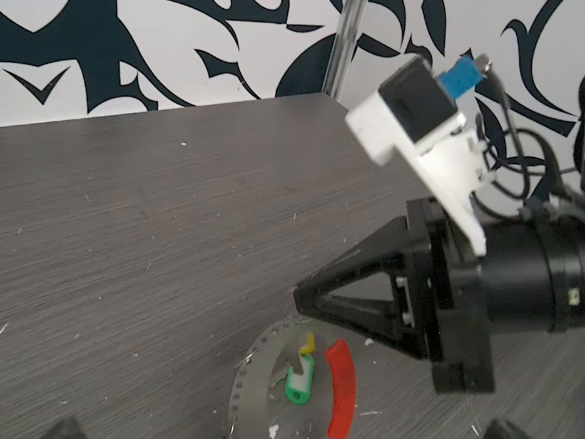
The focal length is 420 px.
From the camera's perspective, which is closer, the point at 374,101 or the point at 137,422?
the point at 374,101

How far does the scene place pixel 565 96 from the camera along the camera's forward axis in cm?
64.0

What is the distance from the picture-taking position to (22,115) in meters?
0.60

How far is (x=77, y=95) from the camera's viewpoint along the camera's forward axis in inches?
25.05

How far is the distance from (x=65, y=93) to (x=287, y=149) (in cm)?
35.5

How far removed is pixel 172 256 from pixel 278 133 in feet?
1.15

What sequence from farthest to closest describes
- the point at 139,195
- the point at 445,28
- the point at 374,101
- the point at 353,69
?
the point at 353,69
the point at 445,28
the point at 139,195
the point at 374,101

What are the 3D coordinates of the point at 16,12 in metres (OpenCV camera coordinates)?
(-0.366, -0.257, 0.535)

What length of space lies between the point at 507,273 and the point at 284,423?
8.80 inches

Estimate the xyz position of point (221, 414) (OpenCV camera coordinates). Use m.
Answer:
(-0.058, 0.147, 0.344)

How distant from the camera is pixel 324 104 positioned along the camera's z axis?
2.910ft

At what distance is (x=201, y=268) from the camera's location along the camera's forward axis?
1.493 feet

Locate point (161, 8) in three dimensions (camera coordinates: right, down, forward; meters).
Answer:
(-0.208, -0.315, 0.651)

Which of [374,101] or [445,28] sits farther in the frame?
[445,28]

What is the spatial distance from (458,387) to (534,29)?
0.64 m

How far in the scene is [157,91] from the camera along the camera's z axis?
2.360 feet

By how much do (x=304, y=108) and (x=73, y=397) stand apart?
2.155ft

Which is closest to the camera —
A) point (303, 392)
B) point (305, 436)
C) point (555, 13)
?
point (305, 436)

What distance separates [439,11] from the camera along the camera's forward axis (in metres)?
0.76

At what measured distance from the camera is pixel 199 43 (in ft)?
2.37

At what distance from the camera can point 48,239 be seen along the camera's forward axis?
0.43m

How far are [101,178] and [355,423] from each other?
403 millimetres
